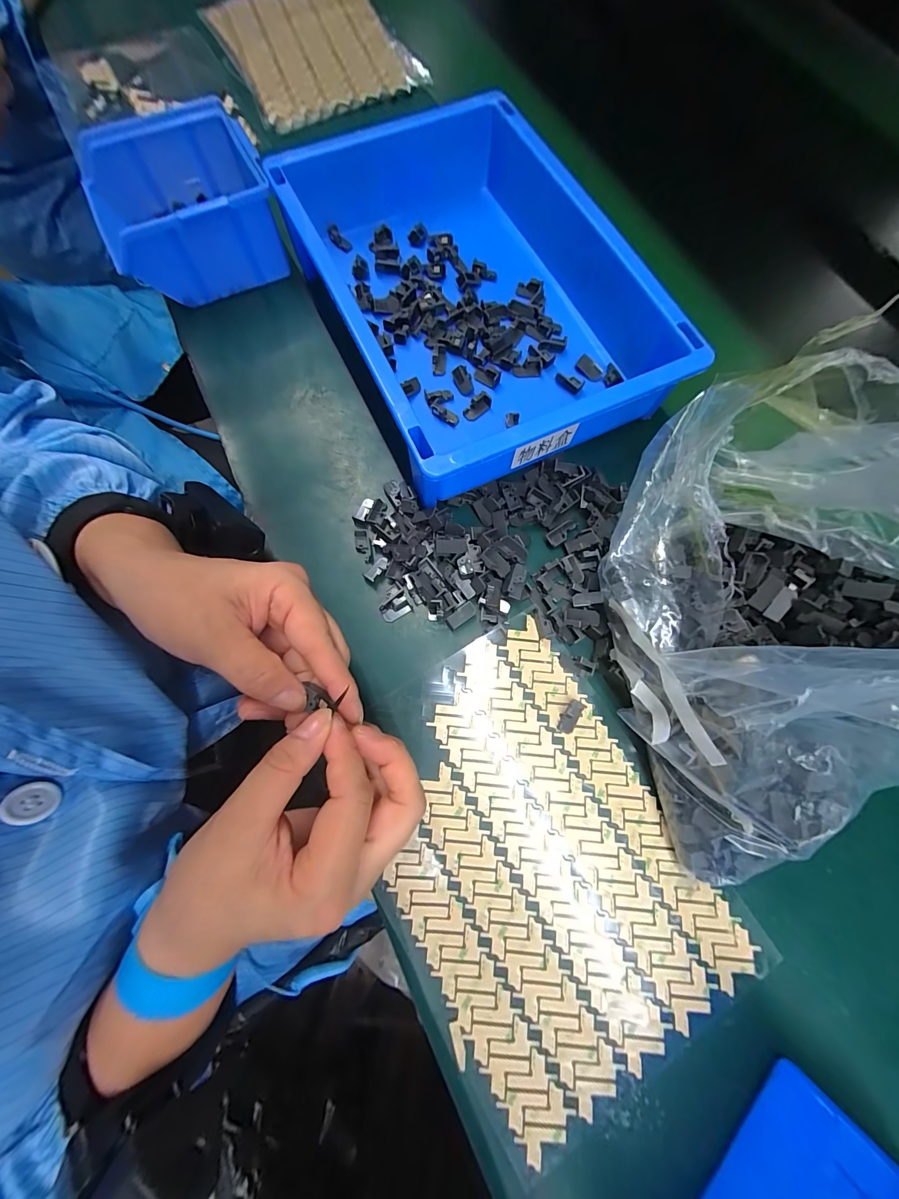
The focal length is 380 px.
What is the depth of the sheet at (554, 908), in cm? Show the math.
Edge pixels: (413, 709), (666, 1070)
Actual size ≈ 26.6 cm
Size in pixels = √((666 - 413)² + (1070 - 709)²) = 441 px
Depth = focal length × actual size / size in pixels = 380 × 26.6 / 441 = 22.9 cm
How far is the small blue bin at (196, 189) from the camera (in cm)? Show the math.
Edge pixels: (152, 115), (204, 305)
Actual size ≈ 16.5 cm
Size in pixels = √((204 - 152)² + (305 - 115)²) = 197 px
Depth = focal length × actual size / size in pixels = 380 × 16.5 / 197 = 31.8 cm
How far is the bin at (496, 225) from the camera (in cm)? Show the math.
Edge pixels: (406, 117), (578, 445)
Actual size ≈ 28.7 cm
Size in pixels = √((578 - 406)² + (445 - 117)²) = 370 px
Depth = focal length × actual size / size in pixels = 380 × 28.7 / 370 = 29.5 cm
